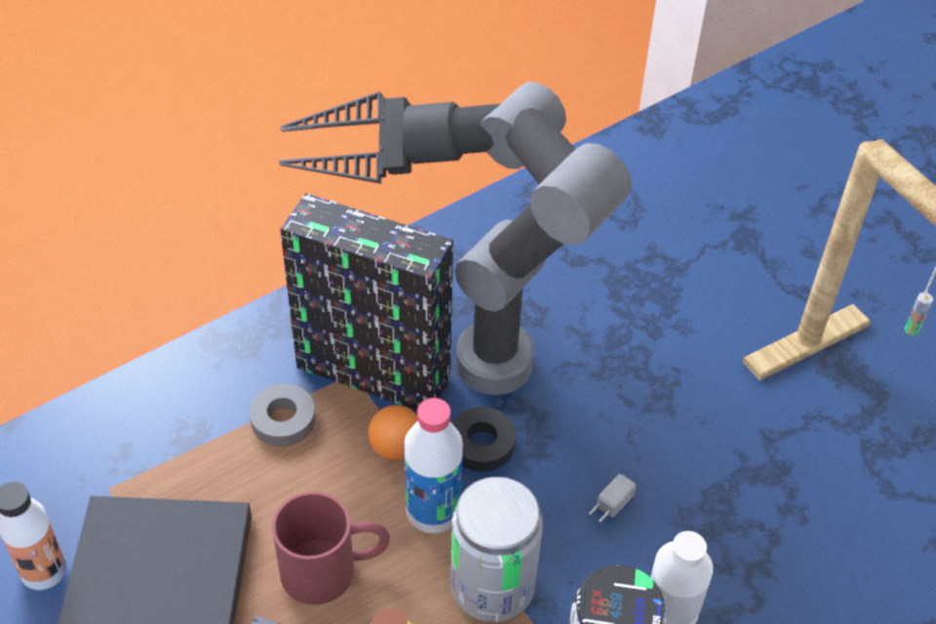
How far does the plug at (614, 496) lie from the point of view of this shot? 1.36 m.
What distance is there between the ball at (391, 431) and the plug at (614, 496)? 0.24 m.
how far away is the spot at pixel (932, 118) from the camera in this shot 1.78 m.
